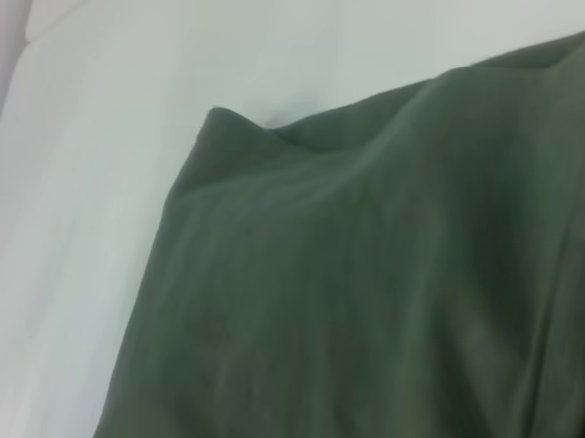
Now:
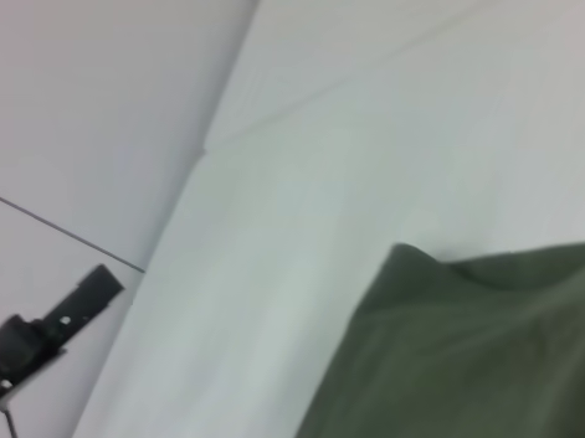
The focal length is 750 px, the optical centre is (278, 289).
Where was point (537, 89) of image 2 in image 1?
out of view
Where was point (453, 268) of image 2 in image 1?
[278, 134]
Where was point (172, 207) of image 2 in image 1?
[0, 111]
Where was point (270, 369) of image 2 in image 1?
[111, 273]
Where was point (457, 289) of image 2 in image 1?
[286, 157]
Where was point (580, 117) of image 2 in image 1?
out of view
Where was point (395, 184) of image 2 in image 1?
[218, 49]
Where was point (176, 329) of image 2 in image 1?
[17, 244]
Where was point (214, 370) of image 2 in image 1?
[57, 283]
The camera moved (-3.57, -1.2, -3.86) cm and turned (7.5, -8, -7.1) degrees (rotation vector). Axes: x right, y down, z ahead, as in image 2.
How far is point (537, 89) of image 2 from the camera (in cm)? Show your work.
Match in image 1: out of view, so can't triangulate
Depth by eye ~ 41.9 cm
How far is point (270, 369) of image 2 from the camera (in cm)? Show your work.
Match in image 1: (111, 273)
Lens distortion: small
With the camera's turn undone = (111, 273) rotated by (-7.5, 8, 7.1) degrees = (215, 357)
Disparity in x = 215 - 270 = -55 px
Pixels from centre = 215 - 278 = -63 px
Depth = (focal length * move right - pixels from centre * move ahead) / disparity = (750 * (-3.57) - (-63) * (-3.86)) / (-55) = (-2677.5 - 243.18) / (-55) = -2920.68 / (-55) = 53.1 cm
